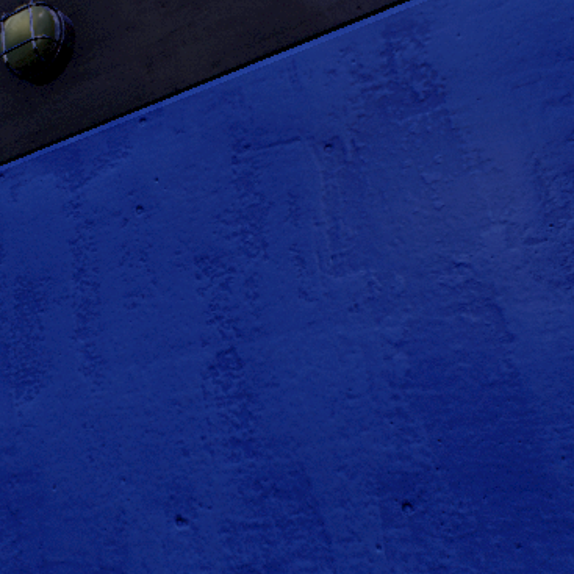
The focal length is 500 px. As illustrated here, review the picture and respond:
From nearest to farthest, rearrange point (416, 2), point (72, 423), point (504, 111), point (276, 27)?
point (504, 111)
point (416, 2)
point (276, 27)
point (72, 423)

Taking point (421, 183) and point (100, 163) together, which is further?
point (100, 163)

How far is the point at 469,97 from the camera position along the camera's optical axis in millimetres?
2038

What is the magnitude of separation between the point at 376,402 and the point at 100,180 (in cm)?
183

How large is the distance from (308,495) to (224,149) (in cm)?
162

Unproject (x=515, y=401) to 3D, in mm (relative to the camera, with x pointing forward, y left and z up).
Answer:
(1935, -845, -415)

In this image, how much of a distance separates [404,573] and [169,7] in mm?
2888

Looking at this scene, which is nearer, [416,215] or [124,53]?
[416,215]

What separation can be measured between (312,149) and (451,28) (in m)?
0.77

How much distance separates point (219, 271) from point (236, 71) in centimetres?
102

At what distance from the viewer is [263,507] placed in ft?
7.38

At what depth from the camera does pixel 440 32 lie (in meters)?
2.09

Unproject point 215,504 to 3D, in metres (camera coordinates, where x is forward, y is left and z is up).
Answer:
(2.33, 0.33, -0.97)

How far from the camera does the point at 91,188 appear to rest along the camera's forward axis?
2692 millimetres

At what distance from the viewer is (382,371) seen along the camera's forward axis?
2105 mm

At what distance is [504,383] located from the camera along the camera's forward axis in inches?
76.7

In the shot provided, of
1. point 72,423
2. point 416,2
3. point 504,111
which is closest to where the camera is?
point 504,111

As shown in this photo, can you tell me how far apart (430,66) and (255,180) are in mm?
918

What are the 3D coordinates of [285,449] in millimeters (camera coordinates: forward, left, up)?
(2229, 11, -692)

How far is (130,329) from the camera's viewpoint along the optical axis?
254 centimetres

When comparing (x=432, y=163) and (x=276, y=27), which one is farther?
(x=276, y=27)

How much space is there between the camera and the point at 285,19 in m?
2.34

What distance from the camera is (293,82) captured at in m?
2.31
